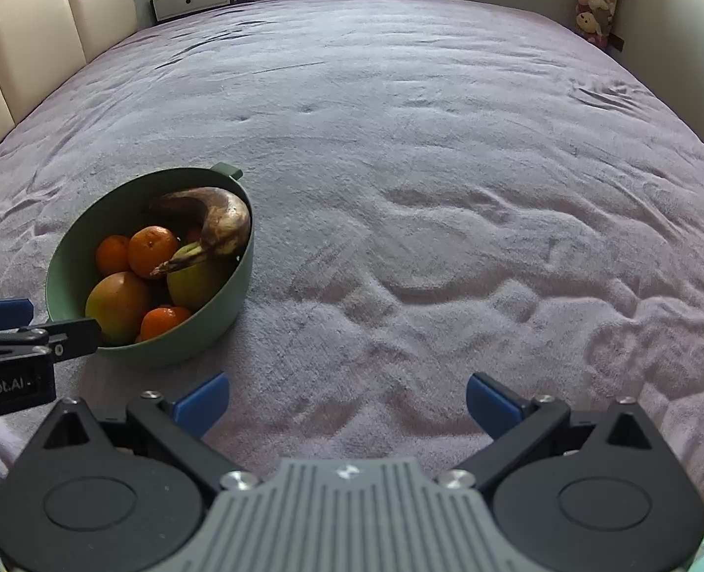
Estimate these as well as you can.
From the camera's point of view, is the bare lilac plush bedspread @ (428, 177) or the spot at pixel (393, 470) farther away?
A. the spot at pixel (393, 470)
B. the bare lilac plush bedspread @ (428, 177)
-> B
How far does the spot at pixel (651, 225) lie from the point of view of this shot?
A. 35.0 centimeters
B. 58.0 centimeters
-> A
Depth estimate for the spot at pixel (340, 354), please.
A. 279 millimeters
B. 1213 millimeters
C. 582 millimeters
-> A
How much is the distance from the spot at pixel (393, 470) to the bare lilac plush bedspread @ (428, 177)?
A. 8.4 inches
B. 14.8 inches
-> B
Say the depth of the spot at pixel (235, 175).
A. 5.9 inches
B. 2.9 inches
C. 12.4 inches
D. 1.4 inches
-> C
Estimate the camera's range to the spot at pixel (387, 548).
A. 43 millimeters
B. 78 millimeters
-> A
